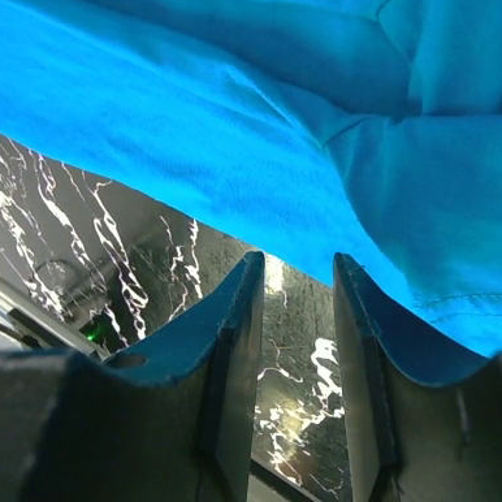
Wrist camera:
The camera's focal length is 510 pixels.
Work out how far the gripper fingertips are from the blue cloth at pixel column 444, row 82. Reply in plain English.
2.5 in, roughly.
